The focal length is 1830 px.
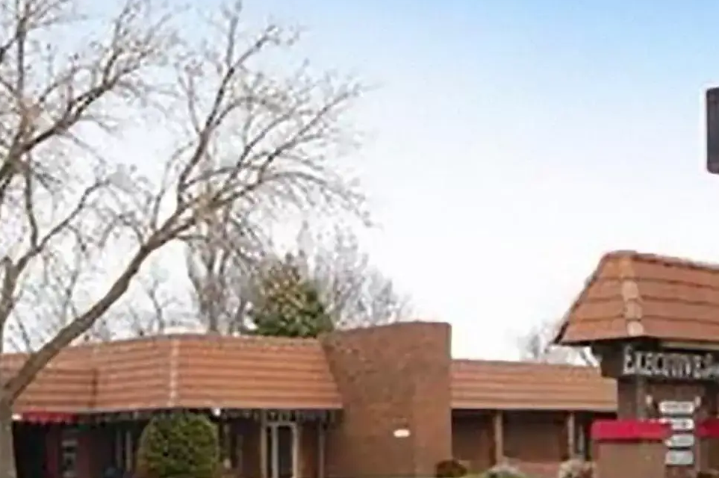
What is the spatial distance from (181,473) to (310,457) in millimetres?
6688

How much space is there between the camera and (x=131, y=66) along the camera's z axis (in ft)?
133

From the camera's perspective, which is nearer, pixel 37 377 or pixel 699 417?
pixel 699 417

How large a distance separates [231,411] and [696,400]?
17.9m

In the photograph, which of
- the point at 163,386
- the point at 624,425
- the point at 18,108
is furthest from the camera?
the point at 163,386

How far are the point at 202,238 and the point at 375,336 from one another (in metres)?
11.1

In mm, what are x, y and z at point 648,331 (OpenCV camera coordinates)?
(4796, 1538, 30704)

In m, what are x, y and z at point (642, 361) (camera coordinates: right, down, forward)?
(4.76, 2.05, 31.15)

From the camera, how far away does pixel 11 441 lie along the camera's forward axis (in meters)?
43.5

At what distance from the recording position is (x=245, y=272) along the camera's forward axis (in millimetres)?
43263

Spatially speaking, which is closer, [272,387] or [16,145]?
[16,145]

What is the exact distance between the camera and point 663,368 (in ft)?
104

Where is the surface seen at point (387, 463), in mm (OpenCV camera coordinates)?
(737, 6066, 49905)

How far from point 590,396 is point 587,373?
1.23m

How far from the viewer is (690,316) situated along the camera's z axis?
32266 millimetres

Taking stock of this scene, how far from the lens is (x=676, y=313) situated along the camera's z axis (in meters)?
31.9

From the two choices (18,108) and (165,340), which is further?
(165,340)

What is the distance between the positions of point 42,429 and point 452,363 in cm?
1266

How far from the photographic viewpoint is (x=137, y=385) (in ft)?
159

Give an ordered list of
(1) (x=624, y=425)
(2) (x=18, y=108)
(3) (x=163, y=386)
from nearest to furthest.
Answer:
(1) (x=624, y=425) < (2) (x=18, y=108) < (3) (x=163, y=386)

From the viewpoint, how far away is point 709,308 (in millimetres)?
33109

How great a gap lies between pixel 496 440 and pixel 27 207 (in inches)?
680

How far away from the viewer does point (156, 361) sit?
4800 cm
